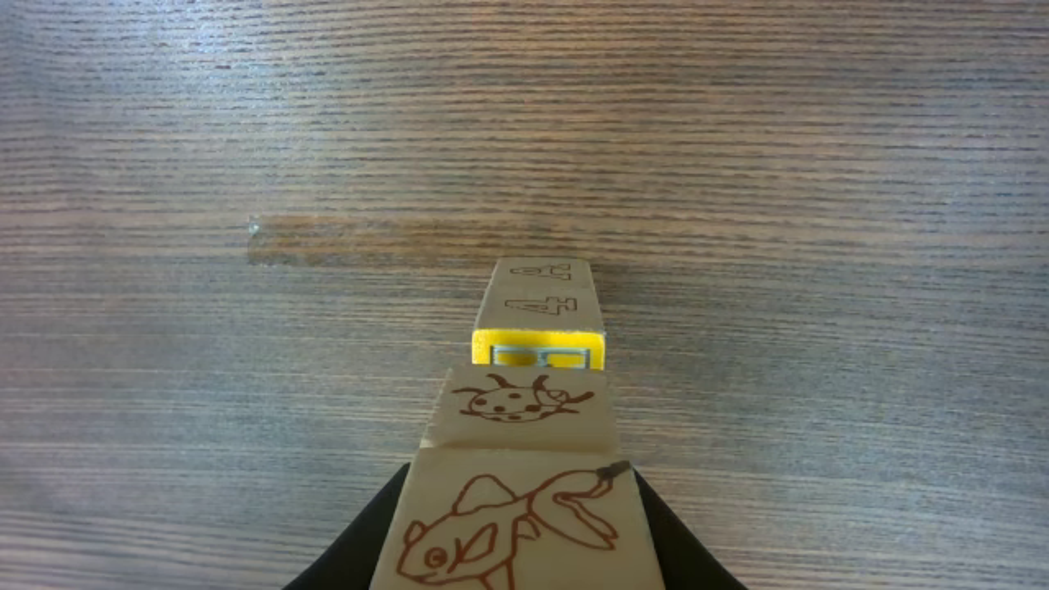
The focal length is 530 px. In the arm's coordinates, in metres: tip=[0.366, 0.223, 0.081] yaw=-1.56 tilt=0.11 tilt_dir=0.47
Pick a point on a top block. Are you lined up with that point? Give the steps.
Top block: at (541, 326)
Where the gripper would land: (533, 308)
Offset right in the picture ≈ 0.003 m
Offset up in the picture ≈ 0.019 m, after correcting for the viewing angle (in raw pixels, the point is below the landing spot)
Picture right, in the arm's axes = (cos(yaw), sin(yaw)) = (cos(-1.56), sin(-1.56)) = (0.011, -1.000)
Picture up, in the arm's axes = (-sin(yaw), cos(yaw)) = (1.000, 0.011)
Move = offset right * picture right + offset up * picture up = 0.003 * (0.011, -1.000) + 0.019 * (1.000, 0.011) = (0.019, -0.003) m
New position = tip + move = (0.366, 0.223) + (0.019, -0.003) = (0.385, 0.220) m
Distance to move = sqrt(0.019^2 + (-0.003)^2) = 0.019 m
Lined up (within 0.02 m)? 0.019 < 0.02, so yes
